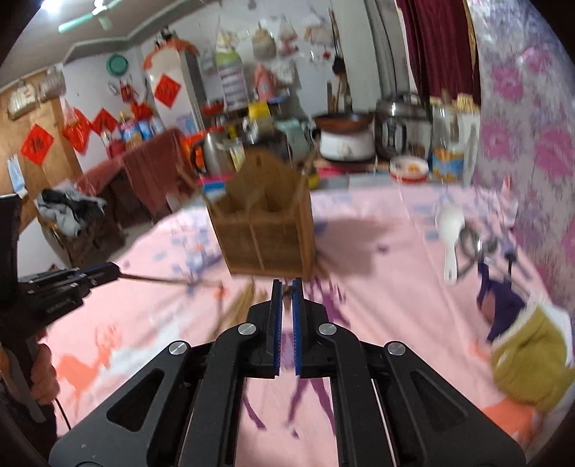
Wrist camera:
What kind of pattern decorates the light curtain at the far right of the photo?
A floral pattern
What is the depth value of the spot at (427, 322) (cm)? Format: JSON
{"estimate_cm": 21.7}
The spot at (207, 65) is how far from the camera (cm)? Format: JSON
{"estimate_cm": 187.5}
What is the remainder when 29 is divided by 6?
5
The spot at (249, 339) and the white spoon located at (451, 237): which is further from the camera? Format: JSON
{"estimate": "white spoon located at (451, 237)"}
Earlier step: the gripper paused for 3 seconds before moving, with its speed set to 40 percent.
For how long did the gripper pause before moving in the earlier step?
3 seconds
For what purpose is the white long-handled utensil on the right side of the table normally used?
It is normally used for stirring or serving food.
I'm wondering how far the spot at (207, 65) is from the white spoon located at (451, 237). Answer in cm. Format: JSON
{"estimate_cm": 270.8}
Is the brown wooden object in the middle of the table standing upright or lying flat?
Standing upright
